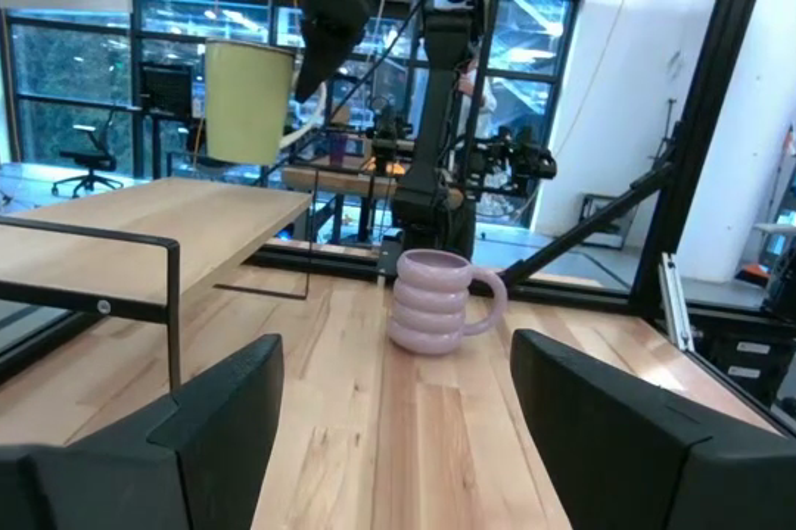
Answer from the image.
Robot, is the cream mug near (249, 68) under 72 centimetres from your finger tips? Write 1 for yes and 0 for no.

1

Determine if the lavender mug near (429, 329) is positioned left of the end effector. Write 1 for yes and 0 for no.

0

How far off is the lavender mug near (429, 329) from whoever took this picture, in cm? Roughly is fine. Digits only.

53

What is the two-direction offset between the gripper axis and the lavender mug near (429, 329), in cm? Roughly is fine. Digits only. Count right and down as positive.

[8, 19]

